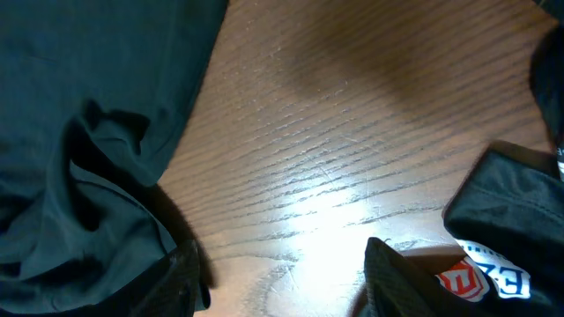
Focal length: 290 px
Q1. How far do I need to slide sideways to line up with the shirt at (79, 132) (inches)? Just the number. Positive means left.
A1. 6.1

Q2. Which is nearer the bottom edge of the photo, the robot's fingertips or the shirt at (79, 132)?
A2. the robot's fingertips

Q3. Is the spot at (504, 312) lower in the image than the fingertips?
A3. yes

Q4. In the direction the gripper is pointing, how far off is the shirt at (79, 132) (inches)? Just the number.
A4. 5.2

